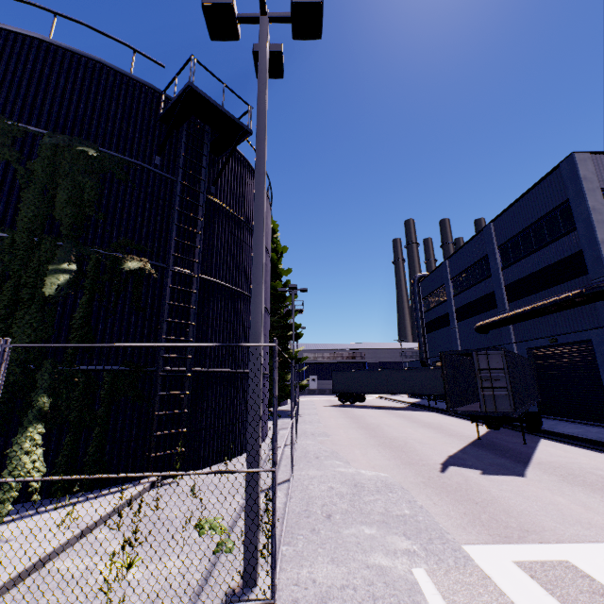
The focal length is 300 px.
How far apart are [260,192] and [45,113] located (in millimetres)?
7754

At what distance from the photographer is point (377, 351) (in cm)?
6134

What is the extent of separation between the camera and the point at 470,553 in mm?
4812

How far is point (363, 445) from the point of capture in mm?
12727

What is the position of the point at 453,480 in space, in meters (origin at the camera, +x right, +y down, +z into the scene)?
(4.13, 4.88, 8.23)

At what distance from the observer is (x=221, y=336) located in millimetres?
10680

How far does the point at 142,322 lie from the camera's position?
28.1 ft

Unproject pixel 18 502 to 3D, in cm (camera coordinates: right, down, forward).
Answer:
(-598, 423, 636)

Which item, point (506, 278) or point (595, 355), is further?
point (506, 278)

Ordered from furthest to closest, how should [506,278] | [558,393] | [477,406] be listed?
[506,278]
[558,393]
[477,406]

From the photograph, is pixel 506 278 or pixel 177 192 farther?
pixel 506 278

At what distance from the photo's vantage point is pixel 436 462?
10008mm

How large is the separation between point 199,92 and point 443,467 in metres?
13.7

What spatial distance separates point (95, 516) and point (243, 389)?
6156 millimetres

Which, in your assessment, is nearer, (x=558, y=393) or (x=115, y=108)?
(x=115, y=108)

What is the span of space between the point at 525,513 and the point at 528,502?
2.50 ft

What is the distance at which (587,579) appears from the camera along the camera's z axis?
13.6ft

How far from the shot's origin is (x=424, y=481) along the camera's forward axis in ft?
26.9

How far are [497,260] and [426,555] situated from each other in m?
25.0

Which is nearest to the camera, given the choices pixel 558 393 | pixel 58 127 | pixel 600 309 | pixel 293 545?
pixel 293 545

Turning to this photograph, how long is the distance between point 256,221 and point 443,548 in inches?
239

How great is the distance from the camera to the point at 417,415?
2289 cm

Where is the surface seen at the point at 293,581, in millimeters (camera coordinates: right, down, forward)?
(-107, 3724, 4020)
